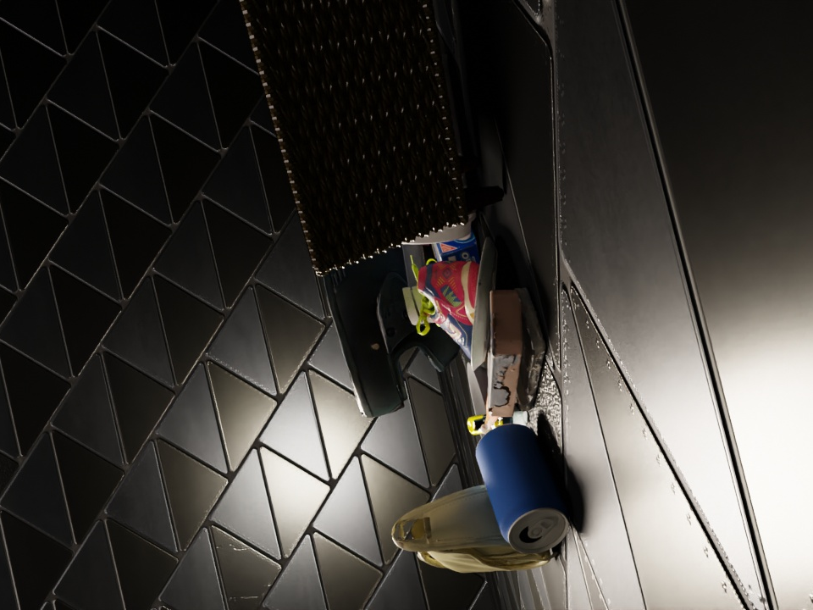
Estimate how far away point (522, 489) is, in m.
0.867
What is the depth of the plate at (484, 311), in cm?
90.6
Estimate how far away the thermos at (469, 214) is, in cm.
97.8
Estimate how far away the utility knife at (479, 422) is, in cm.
108.3
